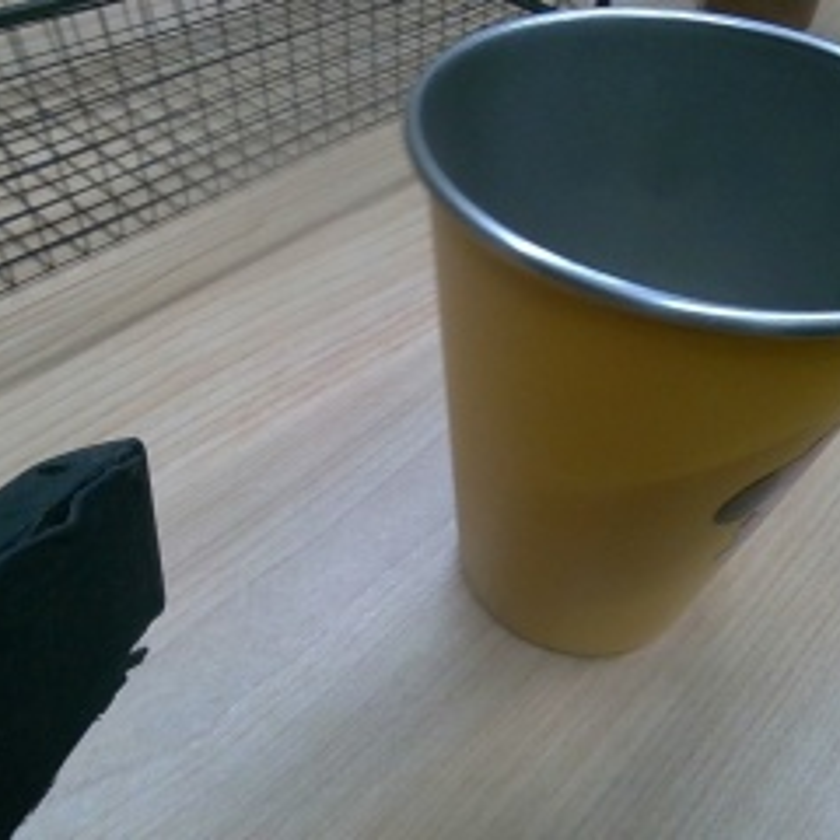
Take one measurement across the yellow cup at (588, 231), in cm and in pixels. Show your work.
Real size ≈ 7.9 cm
Edge pixels: (425, 77), (817, 447)
Size in the image = √((817 - 425)² + (447 - 77)²) = 539 px
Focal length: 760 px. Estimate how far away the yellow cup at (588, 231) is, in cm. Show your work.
Depth = focal length · real size / size in the image = 760 · 7.9 / 539 = 11.1 cm
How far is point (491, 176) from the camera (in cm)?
14.0
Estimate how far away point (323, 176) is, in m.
0.300
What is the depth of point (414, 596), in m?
0.184
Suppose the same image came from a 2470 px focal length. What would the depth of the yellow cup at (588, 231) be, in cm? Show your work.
Depth = focal length · real size / size in the image = 2470 · 7.9 / 539 = 36.2 cm
